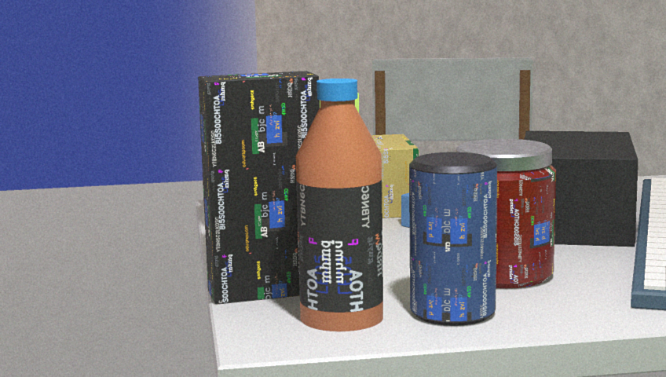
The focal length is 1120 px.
How far into the scene is the can seen at (452,237), counting from the camera in inches? Number only.
32.3

In this picture, how far from the camera is the box seen at (253,181) in inches? Number only.
35.0

the depth at the bottle seen at (339,216) in inches? Number only.
32.0

Distance of the spot at pixel (4,272) from the lens in inches? Number only.
161.3

